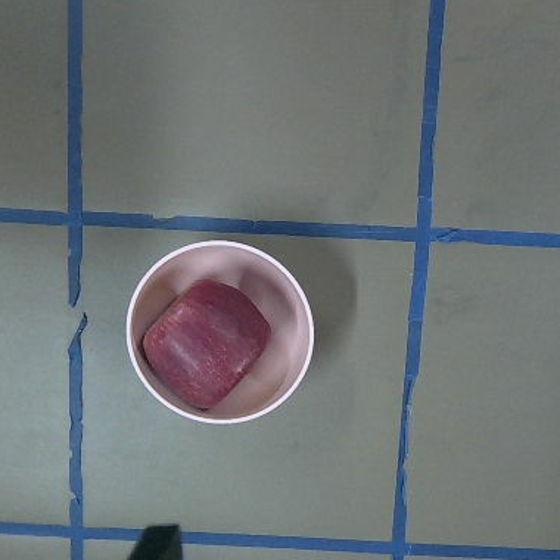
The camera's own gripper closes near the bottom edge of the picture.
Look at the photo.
> How far does the TCP still need to travel forward to reach the level of the bowl at (239,266)? (Unit: cm)
32.4
> Relative to where the hand is now, is the bowl at (239,266) left or right?
left
> Tell me whether the bowl at (239,266) is above or below the gripper axis in the wrist view, and how far. (Unit: cm)
4.2 up
